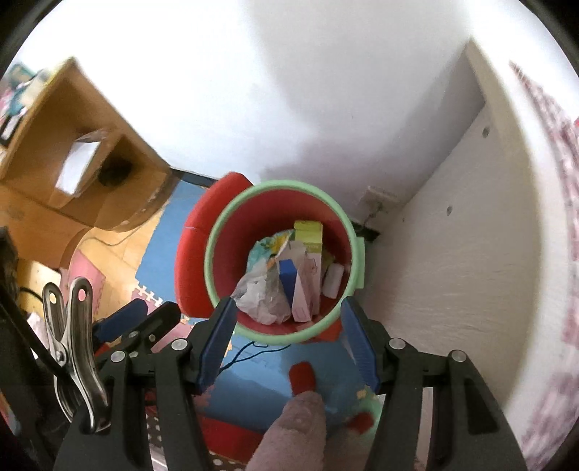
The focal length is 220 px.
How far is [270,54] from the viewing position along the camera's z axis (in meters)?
0.231

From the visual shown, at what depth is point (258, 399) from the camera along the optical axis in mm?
712

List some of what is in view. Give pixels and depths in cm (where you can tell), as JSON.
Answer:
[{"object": "wall socket", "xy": [376, 198], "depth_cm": 49.6}, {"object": "open cardboard box", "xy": [83, 174]}, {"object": "blue-and-white box", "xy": [288, 279], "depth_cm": 35.6}, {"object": "yellow-green carton", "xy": [308, 234], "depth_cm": 41.3}]

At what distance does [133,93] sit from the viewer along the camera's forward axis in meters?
0.373

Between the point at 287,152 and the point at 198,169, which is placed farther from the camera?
the point at 198,169

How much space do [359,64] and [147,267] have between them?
1.082 meters

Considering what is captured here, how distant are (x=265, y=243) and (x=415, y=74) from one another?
14.42 inches

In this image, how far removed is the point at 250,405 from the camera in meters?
0.707

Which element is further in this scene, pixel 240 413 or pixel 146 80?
pixel 240 413

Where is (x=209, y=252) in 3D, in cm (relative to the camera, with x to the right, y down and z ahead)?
(-13.6, 1.6, 35.9)

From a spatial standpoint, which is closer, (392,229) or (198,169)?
(392,229)

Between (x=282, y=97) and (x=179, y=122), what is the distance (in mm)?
334

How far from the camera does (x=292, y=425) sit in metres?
0.409

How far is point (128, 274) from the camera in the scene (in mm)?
896

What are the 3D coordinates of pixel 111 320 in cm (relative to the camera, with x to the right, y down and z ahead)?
(-14.4, 6.3, 12.9)

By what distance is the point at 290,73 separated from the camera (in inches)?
10.25

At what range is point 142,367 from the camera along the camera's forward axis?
0.060 meters
